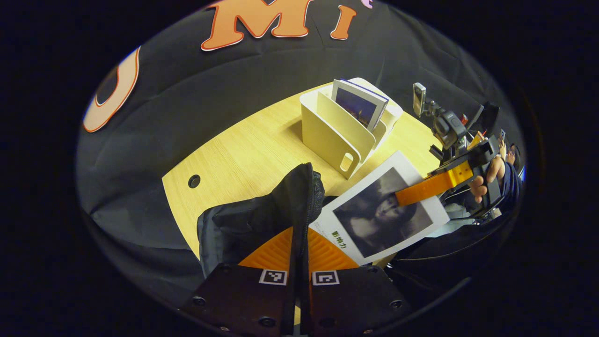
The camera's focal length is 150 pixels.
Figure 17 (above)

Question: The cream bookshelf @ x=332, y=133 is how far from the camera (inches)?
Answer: Approximately 14.3 inches.

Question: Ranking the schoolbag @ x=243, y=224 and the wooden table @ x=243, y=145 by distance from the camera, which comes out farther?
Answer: The wooden table.

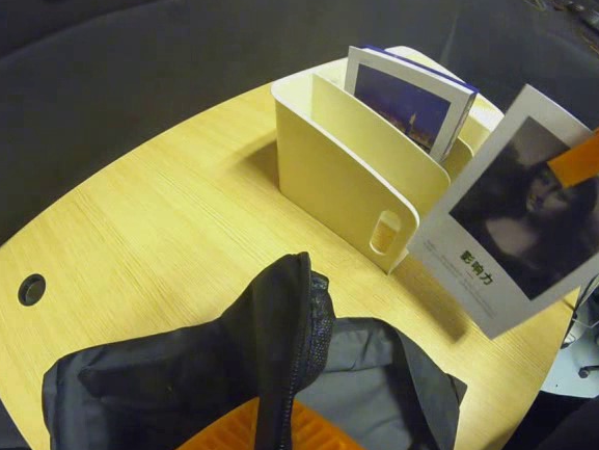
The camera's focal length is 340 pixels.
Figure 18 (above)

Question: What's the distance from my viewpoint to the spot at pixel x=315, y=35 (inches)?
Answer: Approximately 26.8 inches.

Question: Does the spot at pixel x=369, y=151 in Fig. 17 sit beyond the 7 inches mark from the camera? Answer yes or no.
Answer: Yes.

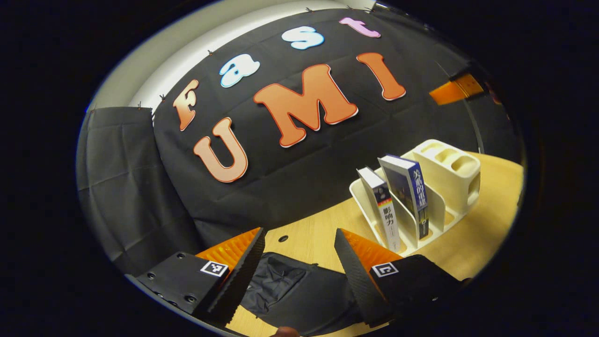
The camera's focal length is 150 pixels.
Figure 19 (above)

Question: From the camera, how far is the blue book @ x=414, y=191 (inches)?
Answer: Approximately 9.8 inches.

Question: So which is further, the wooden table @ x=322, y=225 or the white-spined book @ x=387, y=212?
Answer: The wooden table.

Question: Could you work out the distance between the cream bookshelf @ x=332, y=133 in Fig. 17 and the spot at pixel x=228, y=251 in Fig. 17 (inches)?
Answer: Approximately 16.6 inches.

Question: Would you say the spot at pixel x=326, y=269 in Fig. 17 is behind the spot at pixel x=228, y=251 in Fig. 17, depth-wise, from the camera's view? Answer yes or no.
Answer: No.

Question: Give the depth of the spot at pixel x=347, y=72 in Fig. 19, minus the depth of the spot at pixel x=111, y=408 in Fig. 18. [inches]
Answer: 10.7 inches.

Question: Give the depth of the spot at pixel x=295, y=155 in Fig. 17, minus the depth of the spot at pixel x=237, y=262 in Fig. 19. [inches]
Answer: 16.3 inches.

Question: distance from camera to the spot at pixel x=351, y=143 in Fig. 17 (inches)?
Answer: Approximately 17.7 inches.

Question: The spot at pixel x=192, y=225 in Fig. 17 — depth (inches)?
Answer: Approximately 13.9 inches.

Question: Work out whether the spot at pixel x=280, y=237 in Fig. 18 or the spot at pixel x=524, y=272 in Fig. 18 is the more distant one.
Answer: The spot at pixel x=280, y=237 in Fig. 18.

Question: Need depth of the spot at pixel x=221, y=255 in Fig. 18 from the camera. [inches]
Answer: Approximately 17.1 inches.

